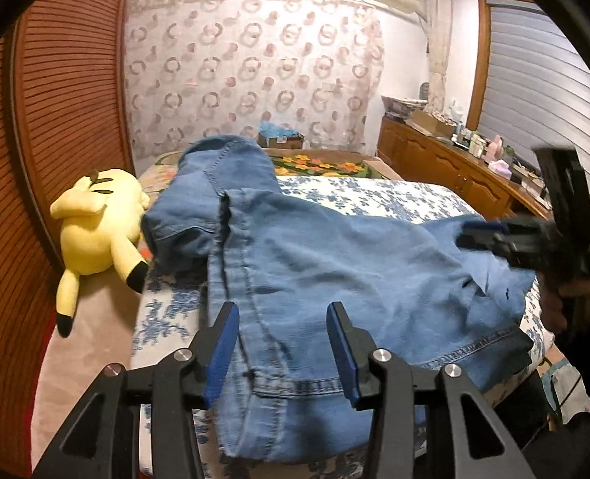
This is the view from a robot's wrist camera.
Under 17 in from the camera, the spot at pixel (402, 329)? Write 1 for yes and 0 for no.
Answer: 1
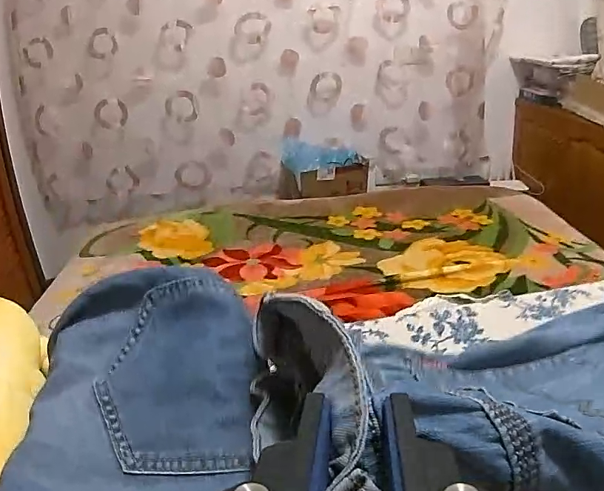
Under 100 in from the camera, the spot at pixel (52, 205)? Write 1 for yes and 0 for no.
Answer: 1
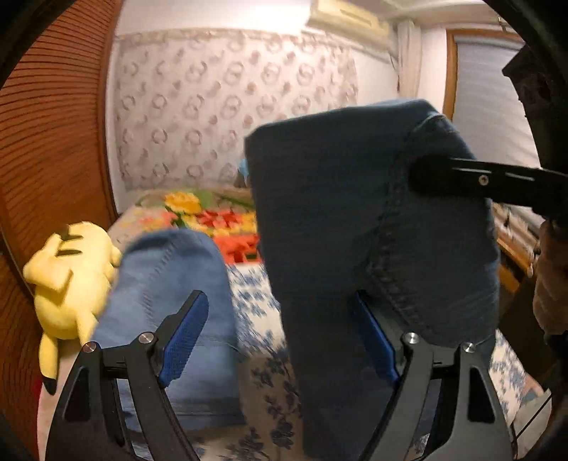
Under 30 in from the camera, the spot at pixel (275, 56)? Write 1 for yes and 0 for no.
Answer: 0
